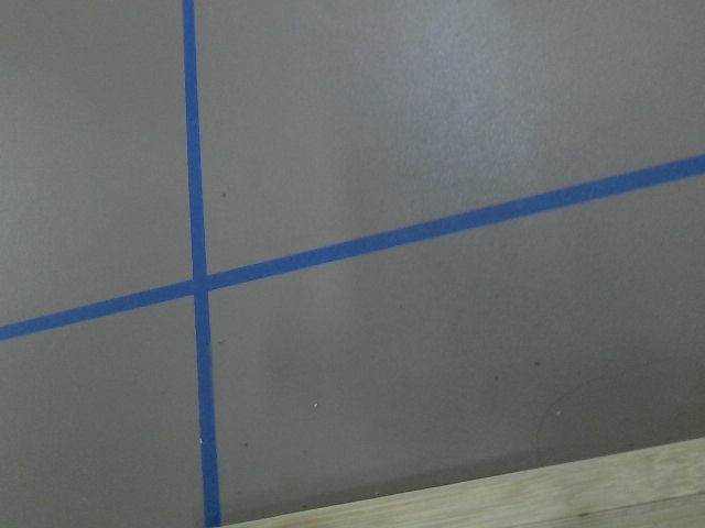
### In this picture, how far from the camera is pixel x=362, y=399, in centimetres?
27.0

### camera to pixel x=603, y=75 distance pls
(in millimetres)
276

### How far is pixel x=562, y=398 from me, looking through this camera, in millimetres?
242

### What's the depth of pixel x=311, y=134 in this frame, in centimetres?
32.2

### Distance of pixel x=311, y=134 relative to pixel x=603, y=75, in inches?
6.7

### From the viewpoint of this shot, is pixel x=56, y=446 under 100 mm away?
No.

